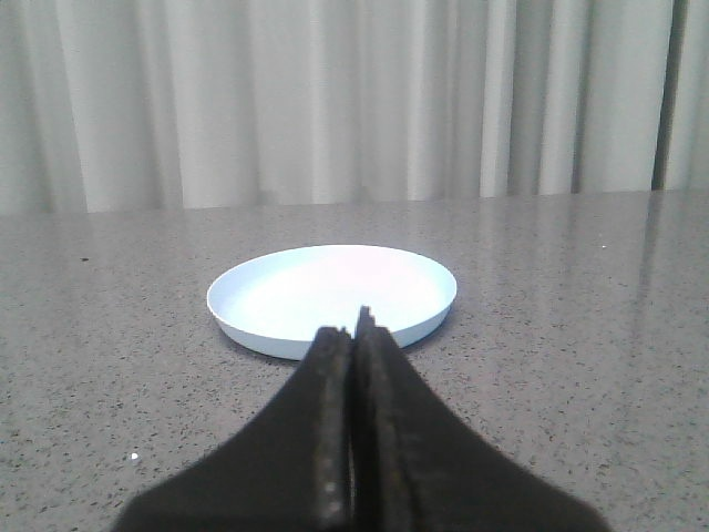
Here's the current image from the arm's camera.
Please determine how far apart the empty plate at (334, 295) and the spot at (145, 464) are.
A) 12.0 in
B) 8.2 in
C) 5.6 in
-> B) 8.2 in
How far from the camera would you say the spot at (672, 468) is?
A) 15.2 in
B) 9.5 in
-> B) 9.5 in
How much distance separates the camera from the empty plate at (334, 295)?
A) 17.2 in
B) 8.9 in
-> A) 17.2 in
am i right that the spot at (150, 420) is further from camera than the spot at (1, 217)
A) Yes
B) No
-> B) No
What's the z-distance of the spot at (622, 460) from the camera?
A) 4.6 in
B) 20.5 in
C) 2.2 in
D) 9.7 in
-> D) 9.7 in
